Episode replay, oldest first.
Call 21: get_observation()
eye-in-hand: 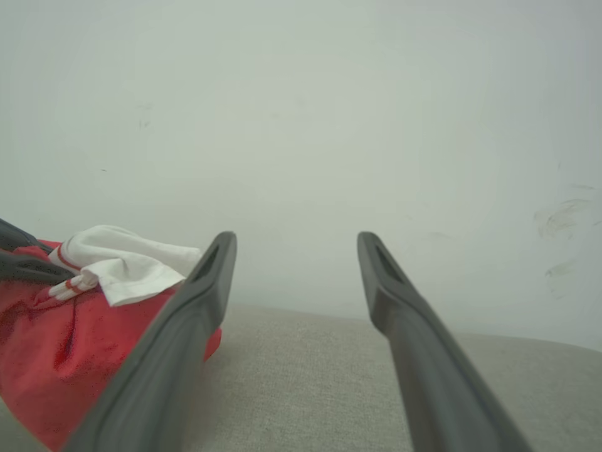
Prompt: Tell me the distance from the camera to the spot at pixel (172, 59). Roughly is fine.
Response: Measured from the camera, the spot at pixel (172, 59) is 524 mm away.

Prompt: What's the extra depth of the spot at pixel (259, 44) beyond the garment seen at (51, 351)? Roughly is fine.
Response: The distance from the camera to the spot at pixel (259, 44) minus the distance to the garment seen at (51, 351) comes out to 321 mm.

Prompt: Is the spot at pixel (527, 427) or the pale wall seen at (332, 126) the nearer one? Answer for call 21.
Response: The spot at pixel (527, 427) and the pale wall seen at (332, 126) differ in depth, and the closer of them is the spot at pixel (527, 427).

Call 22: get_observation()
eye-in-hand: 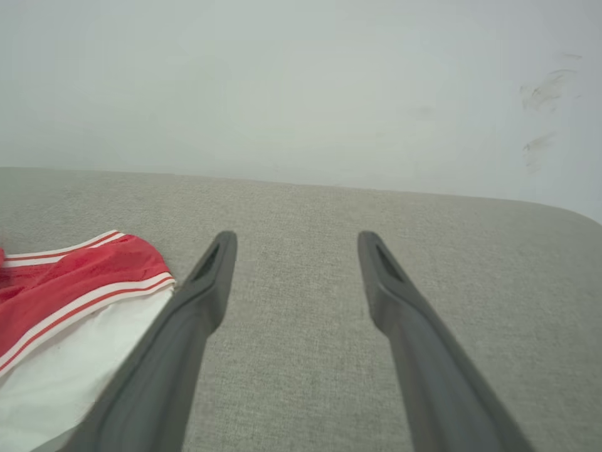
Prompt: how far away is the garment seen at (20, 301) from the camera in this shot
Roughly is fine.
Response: The distance from the camera to the garment seen at (20, 301) comes out to 197 mm.

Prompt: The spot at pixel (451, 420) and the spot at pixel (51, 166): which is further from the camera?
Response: Of the pair the spot at pixel (451, 420) and the spot at pixel (51, 166), the one farther out is the spot at pixel (51, 166).

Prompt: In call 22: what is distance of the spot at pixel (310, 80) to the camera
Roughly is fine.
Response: The image puts the spot at pixel (310, 80) at a depth of 532 mm.

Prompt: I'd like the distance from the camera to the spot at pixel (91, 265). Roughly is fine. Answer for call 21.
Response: The image puts the spot at pixel (91, 265) at a depth of 185 mm.

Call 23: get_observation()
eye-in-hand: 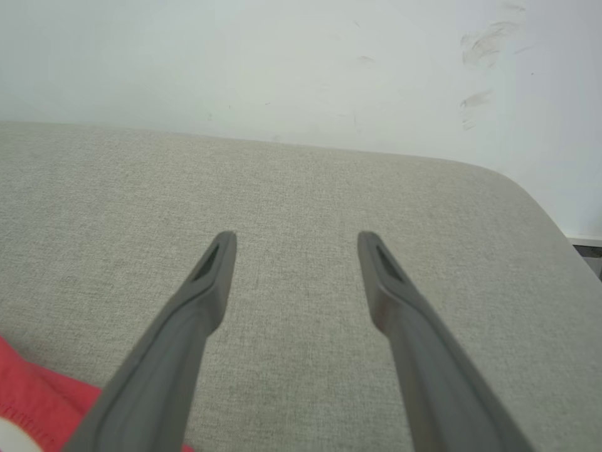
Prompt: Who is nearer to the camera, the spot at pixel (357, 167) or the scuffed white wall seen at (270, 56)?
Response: Between the spot at pixel (357, 167) and the scuffed white wall seen at (270, 56), the one more in the foreground is the spot at pixel (357, 167).

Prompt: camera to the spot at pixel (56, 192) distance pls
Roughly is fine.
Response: The image puts the spot at pixel (56, 192) at a depth of 277 mm.

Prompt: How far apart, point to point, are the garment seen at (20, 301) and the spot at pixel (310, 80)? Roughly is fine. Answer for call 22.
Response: The vector from the garment seen at (20, 301) to the spot at pixel (310, 80) has a length of 498 mm.

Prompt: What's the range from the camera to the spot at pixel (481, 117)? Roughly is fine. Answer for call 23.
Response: The distance between the lens and the spot at pixel (481, 117) is 558 mm.

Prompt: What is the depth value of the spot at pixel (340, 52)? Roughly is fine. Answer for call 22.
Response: The spot at pixel (340, 52) is at a depth of 502 mm.

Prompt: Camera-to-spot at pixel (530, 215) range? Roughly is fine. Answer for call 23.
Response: From the lens, the spot at pixel (530, 215) is about 341 mm away.

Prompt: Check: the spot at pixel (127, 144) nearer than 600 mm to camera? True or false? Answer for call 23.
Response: true

